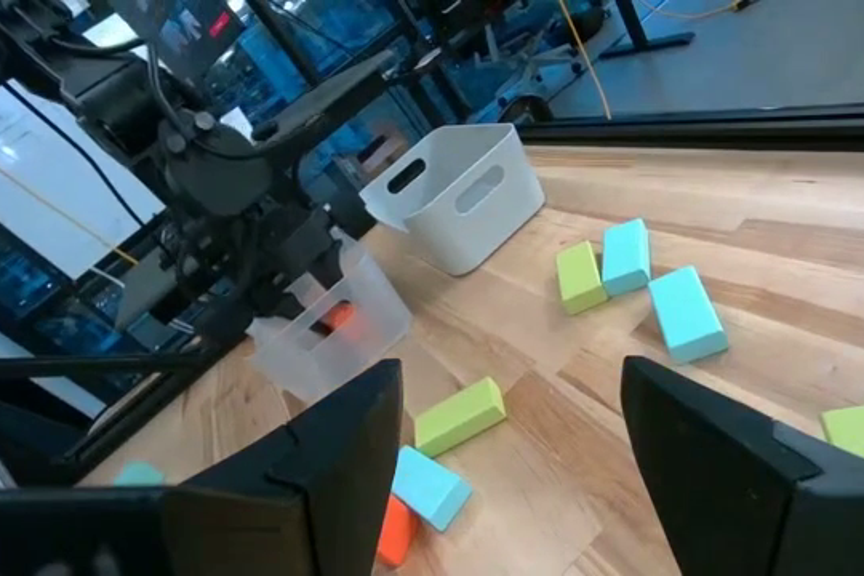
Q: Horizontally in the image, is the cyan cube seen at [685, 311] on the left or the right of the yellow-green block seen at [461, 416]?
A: right
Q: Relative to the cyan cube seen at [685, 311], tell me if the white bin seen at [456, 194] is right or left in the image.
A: left
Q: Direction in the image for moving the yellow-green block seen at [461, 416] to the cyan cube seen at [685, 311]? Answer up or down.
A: up
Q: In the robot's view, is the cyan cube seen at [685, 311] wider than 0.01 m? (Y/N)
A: Y
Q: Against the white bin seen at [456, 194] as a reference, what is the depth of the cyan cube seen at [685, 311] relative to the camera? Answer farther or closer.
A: closer
